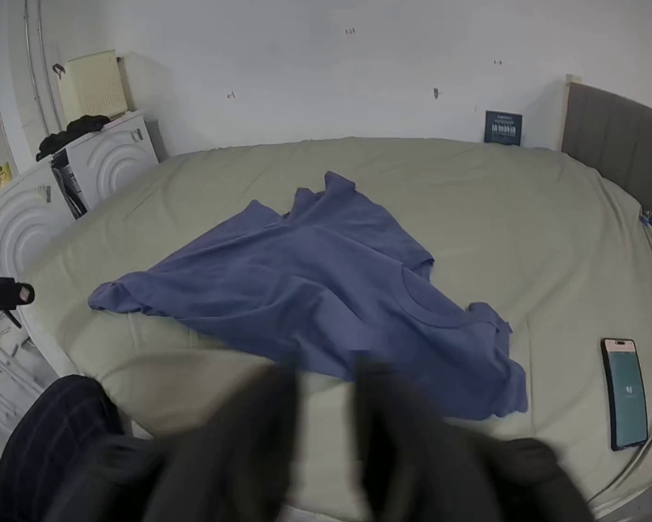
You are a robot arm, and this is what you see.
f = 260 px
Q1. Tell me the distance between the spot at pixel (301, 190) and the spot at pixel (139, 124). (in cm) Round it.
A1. 133 cm

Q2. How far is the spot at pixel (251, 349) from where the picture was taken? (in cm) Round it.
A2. 33 cm

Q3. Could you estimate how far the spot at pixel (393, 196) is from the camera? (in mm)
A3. 573 mm

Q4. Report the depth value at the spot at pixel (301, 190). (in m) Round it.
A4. 0.61 m

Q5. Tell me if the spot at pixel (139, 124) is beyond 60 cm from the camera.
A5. yep

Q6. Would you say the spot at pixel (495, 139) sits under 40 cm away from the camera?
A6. nope

